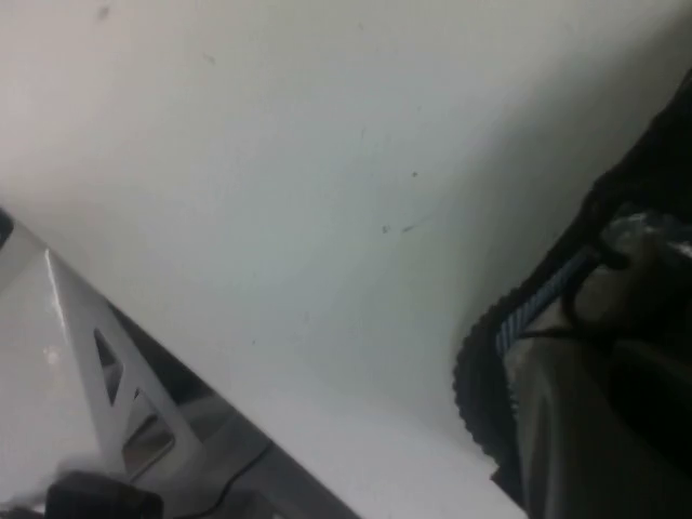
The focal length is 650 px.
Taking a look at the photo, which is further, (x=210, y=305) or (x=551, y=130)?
(x=210, y=305)

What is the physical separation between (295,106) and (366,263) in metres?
0.09

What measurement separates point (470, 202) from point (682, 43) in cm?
11.4

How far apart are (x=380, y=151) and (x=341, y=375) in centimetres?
11.5

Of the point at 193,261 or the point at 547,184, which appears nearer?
the point at 547,184

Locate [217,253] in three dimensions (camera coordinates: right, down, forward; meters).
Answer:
(-0.064, -0.007, 0.352)

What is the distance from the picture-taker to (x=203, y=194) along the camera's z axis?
35.3cm

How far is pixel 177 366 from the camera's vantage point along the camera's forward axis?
35.3cm

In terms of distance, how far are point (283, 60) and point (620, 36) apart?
16.5 cm

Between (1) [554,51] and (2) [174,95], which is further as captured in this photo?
(2) [174,95]

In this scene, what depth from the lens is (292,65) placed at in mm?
346

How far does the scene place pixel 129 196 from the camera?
0.36 m

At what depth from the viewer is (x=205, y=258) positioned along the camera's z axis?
354mm

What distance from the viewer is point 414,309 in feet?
1.05

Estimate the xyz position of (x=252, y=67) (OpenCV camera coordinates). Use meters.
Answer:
(-0.046, -0.108, 0.353)

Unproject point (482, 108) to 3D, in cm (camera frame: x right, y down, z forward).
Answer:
(7.0, -7.6, 31.5)

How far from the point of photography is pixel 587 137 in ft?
0.98

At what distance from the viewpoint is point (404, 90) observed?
0.33m

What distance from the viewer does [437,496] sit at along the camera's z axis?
313mm

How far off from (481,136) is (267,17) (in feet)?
0.44

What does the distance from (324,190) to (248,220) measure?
45 mm
